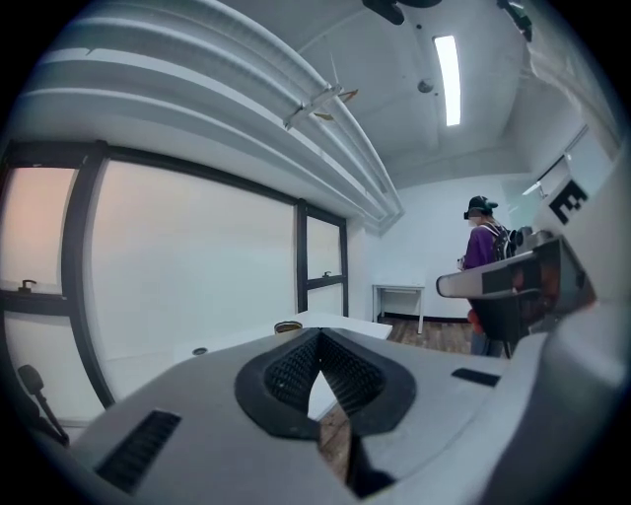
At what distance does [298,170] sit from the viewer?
3.672ft

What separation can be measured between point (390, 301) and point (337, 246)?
1.654 metres

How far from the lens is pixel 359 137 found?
0.920 metres

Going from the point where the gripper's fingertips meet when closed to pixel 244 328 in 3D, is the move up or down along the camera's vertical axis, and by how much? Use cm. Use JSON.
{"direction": "down", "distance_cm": 54.2}

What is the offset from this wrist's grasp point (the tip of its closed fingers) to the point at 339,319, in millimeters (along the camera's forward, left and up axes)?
(823, -135, -389)

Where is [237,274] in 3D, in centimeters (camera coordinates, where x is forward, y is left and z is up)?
(103.0, 60.7, -16.7)

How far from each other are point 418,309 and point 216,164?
11.214ft

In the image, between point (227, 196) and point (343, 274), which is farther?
point (343, 274)

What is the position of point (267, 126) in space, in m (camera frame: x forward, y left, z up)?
(0.803, 0.342, 0.854)

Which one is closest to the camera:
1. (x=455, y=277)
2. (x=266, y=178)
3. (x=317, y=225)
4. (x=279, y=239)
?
(x=455, y=277)

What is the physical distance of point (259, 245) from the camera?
1.202 metres

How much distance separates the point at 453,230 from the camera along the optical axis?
203.9cm

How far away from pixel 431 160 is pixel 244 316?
382.1 cm

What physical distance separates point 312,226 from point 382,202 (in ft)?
4.146

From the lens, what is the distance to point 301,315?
1039 millimetres

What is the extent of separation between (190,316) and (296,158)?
4.641 ft

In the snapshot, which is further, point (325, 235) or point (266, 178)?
point (325, 235)

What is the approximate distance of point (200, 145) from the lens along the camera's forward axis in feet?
2.026

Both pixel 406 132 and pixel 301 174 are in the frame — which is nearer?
pixel 301 174

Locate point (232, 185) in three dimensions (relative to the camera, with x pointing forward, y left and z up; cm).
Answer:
(102.4, 67.8, 52.7)

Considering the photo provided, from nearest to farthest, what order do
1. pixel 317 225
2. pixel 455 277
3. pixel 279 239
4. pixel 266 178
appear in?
pixel 455 277 → pixel 266 178 → pixel 279 239 → pixel 317 225

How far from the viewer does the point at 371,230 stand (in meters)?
2.505

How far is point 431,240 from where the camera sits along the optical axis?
2277 mm

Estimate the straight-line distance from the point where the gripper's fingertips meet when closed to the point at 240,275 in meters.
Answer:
1.121

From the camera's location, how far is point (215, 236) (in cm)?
92.5

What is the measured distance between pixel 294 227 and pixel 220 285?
0.885 metres

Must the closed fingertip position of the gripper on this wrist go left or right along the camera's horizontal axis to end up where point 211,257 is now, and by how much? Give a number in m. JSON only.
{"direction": "left", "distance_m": 0.739}
